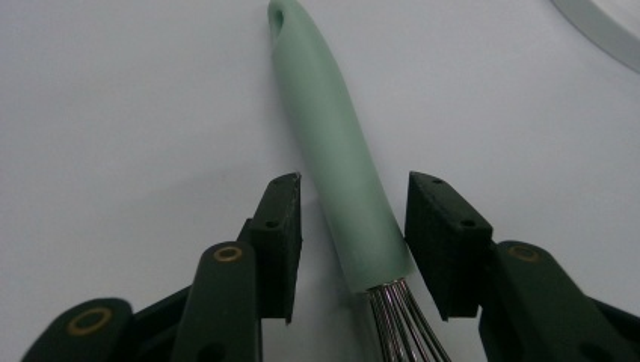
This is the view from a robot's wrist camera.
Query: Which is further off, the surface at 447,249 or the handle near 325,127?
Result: handle near 325,127
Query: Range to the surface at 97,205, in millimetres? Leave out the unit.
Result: 124
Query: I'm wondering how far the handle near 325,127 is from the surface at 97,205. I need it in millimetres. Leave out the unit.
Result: 92
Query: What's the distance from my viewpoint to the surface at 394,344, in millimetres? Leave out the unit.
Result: 94
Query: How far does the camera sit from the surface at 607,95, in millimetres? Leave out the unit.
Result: 145
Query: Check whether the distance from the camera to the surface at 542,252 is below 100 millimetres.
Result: Yes.
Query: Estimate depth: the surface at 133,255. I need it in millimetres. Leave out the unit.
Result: 119
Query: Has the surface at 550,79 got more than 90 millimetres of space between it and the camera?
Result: Yes.
